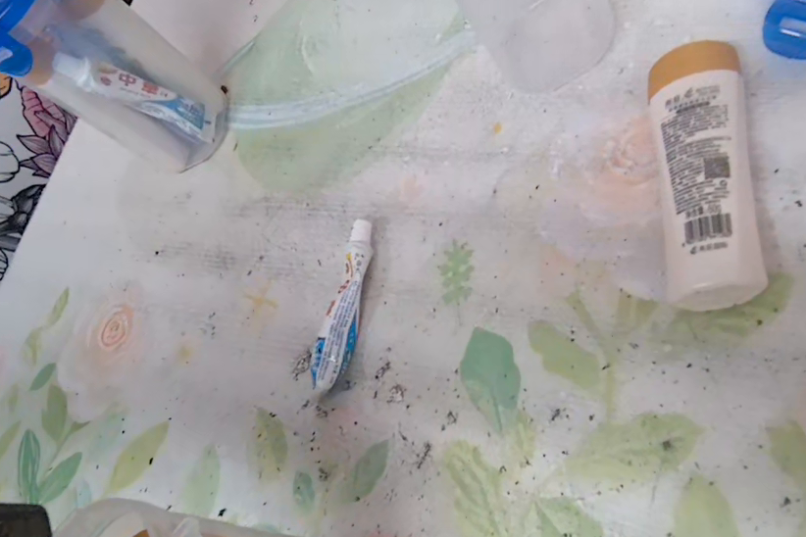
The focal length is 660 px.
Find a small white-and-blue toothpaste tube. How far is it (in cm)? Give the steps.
Pixel: (336, 339)
Edge pixels: (319, 393), (372, 232)
Apparent size = √((372 - 319)² + (393 - 232)²) = 169 px
Actual size ≈ 9.0 cm
Distance = focal length · actual size / apparent size = 660 · 9.0 / 169 = 35.1 cm
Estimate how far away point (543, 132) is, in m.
0.360
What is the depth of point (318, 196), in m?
0.421
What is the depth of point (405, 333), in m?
0.355
